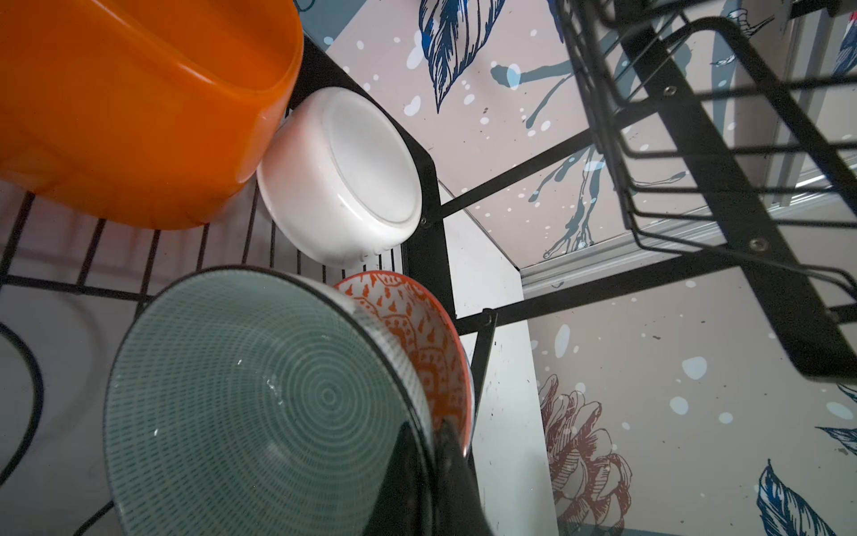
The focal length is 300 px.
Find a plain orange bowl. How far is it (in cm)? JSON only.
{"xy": [138, 106], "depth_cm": 9.4}
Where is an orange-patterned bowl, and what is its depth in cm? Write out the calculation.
Position in the image: (417, 334)
Opposite edges: (370, 271), (472, 417)
Size in the image = √((472 − 370)² + (417 − 271)²) = 178 px
Real size ≈ 8.5 cm
Depth = focal length × real size ÷ size in the image = 300 × 8.5 ÷ 178 = 14.3 cm
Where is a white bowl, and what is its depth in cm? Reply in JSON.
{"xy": [352, 171], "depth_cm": 17.6}
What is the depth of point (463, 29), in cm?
34.3
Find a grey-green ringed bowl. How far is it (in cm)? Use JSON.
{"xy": [260, 408], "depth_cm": 13.0}
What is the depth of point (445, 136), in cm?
44.5
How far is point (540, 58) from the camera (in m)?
0.37
